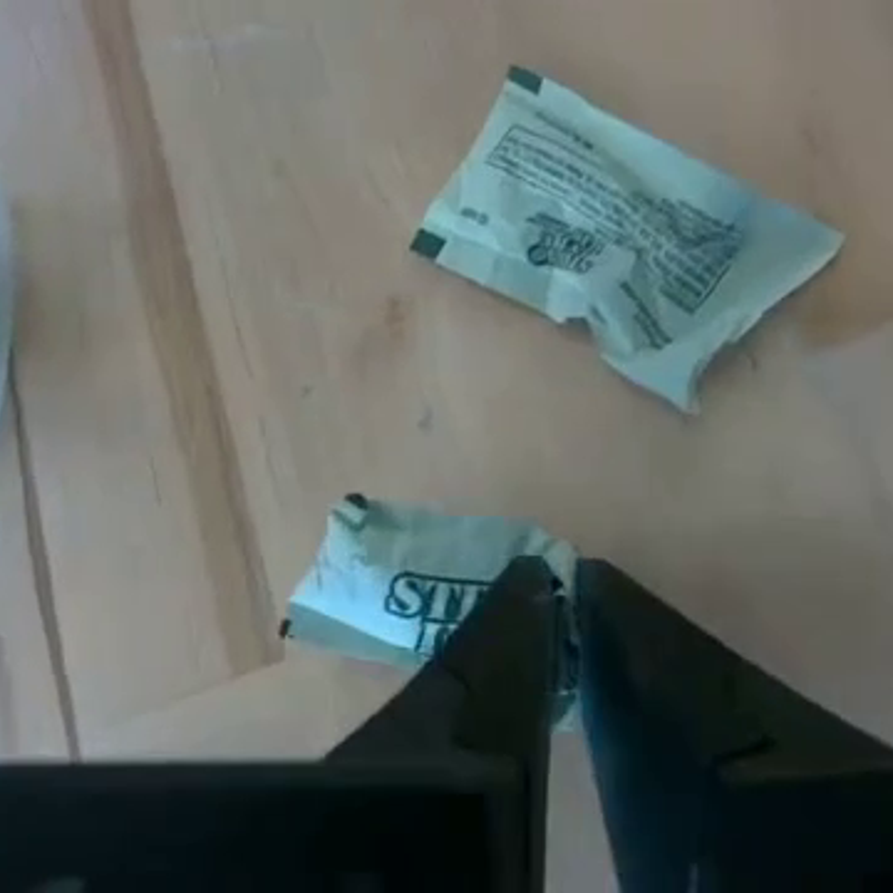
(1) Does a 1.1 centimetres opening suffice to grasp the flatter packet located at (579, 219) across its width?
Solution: no
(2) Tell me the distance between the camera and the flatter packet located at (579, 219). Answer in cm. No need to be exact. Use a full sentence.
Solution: Measured from the camera, the flatter packet located at (579, 219) is 12 centimetres away.
